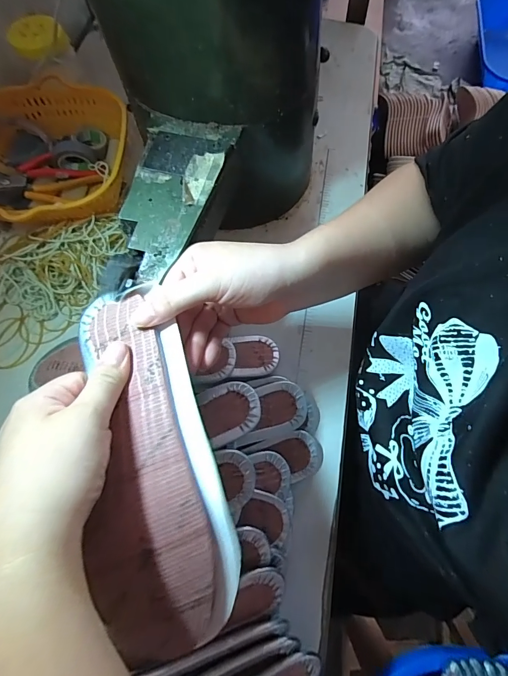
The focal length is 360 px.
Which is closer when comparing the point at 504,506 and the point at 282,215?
the point at 504,506

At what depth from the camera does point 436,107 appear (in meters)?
0.852

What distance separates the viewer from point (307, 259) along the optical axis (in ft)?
0.873

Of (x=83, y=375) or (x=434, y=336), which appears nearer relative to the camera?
(x=434, y=336)

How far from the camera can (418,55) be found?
1340mm

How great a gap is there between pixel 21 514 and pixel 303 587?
295 millimetres

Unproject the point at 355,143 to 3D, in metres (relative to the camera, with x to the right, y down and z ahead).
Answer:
(0.168, -0.325, 0.517)

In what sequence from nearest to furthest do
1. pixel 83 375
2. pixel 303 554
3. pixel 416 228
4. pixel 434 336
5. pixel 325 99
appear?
pixel 434 336 < pixel 83 375 < pixel 416 228 < pixel 303 554 < pixel 325 99

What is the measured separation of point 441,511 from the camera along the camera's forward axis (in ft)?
0.681

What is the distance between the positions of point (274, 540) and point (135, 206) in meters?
0.337

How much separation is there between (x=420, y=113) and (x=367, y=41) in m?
0.422

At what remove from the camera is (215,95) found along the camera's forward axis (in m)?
0.286

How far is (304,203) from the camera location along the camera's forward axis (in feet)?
1.641

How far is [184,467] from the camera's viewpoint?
245mm

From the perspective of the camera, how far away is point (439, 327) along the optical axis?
0.239m

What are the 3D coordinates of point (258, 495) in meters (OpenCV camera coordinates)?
(0.012, 0.143, 0.398)

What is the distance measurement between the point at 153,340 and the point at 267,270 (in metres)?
0.094

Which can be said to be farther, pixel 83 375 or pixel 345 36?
pixel 345 36

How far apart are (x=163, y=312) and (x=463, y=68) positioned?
1.841m

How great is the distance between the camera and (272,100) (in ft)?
0.979

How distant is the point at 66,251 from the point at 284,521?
1.272ft

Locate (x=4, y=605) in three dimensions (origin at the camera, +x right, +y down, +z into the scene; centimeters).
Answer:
(-9.3, 9.7, 17.9)

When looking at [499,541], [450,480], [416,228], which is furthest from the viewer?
[416,228]
